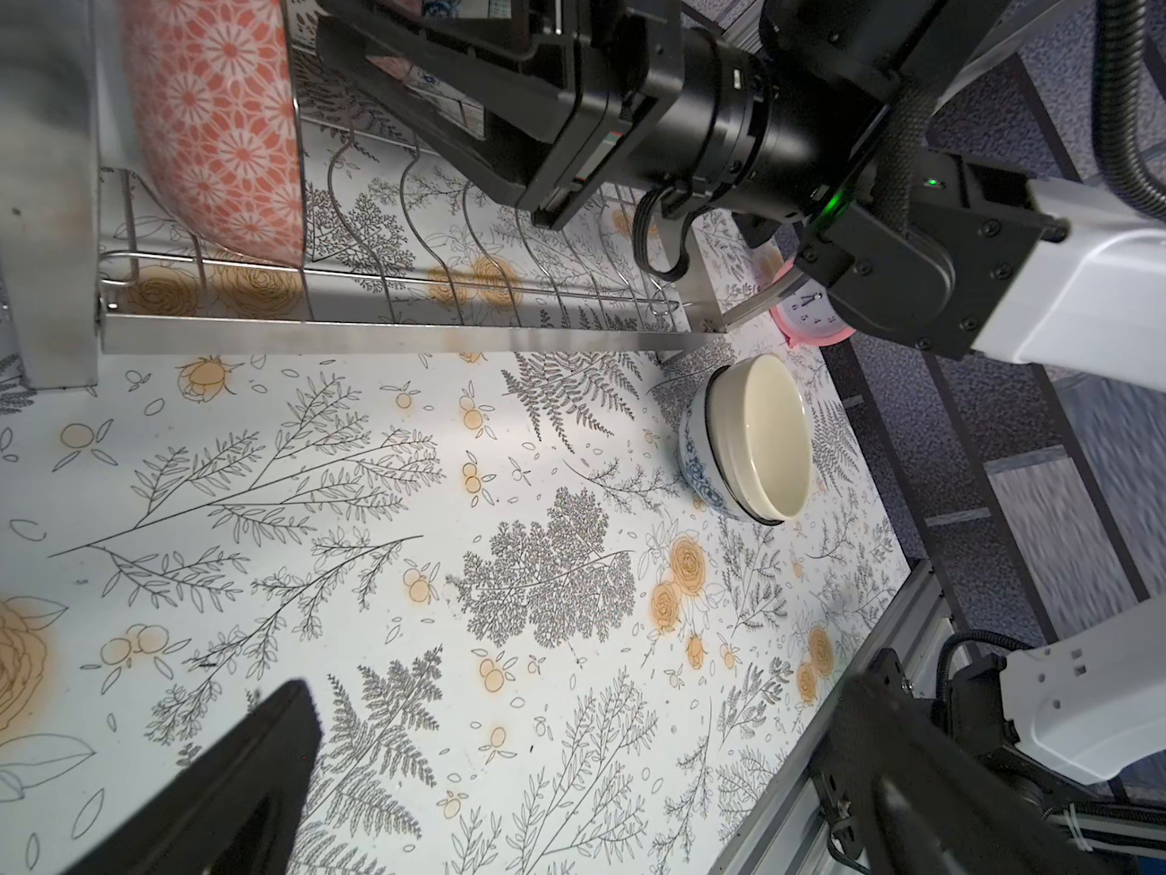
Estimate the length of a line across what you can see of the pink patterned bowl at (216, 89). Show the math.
Real size ≈ 4.7 cm
Edges: (131, 108), (291, 86)
Size in the image = sqrt((291 - 131)^2 + (108 - 86)^2) = 162 px
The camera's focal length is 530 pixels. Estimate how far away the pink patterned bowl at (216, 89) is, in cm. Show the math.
Distance from the camera = focal length * real size / size in the image = 530 * 4.7 / 162 = 15.4 cm
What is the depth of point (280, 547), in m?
0.23
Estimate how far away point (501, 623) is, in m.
0.29
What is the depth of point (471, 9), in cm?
18.5
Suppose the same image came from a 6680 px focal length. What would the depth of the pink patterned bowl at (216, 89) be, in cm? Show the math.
Distance from the camera = focal length * real size / size in the image = 6680 * 4.7 / 162 = 193.8 cm
